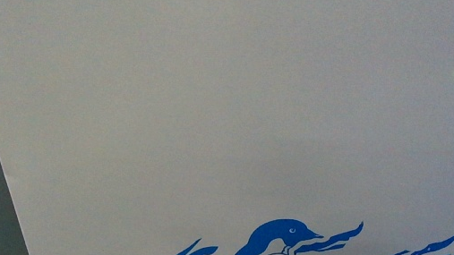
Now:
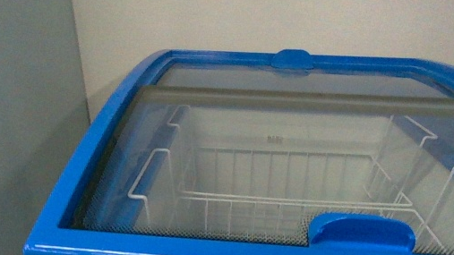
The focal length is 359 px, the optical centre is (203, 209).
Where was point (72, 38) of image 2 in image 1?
hidden
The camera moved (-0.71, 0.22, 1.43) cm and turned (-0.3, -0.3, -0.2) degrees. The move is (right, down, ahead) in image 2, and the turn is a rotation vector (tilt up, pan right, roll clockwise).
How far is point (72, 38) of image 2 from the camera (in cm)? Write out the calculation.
Match in image 1: hidden, so can't triangulate
Depth ≈ 72.7 cm
